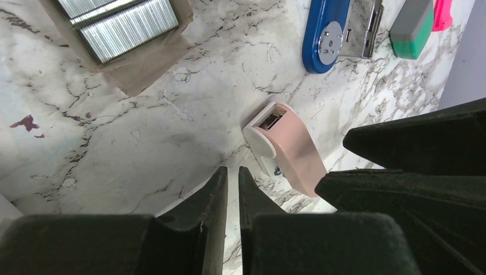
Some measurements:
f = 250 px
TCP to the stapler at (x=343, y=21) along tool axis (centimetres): 8.6
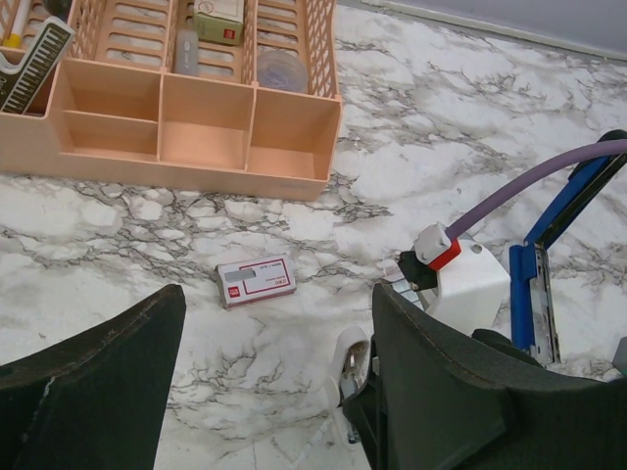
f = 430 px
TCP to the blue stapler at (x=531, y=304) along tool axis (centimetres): 15.7
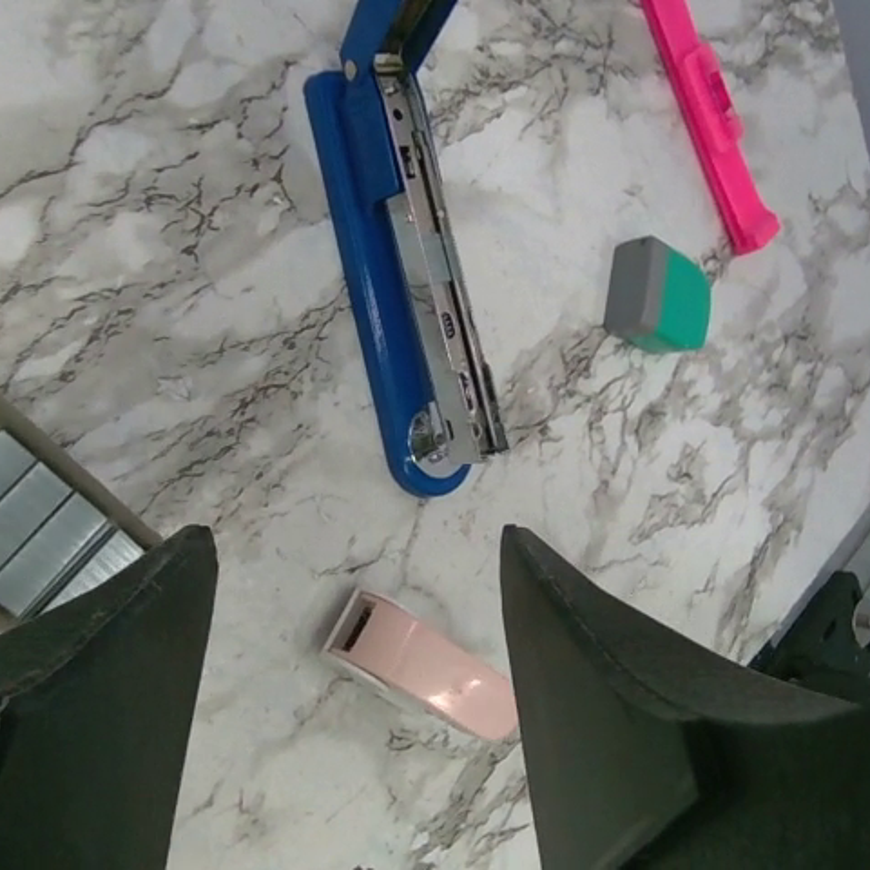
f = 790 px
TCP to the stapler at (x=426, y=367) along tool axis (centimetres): 11.8
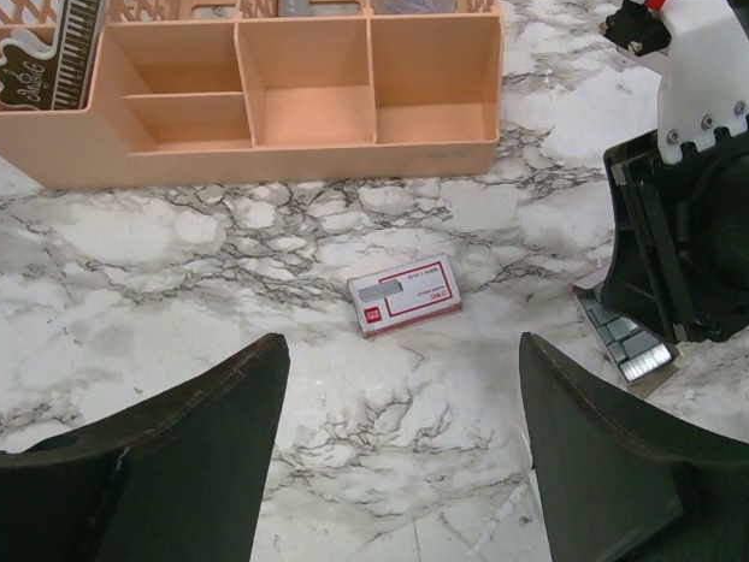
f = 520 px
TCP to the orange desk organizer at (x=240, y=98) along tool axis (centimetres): 22.6
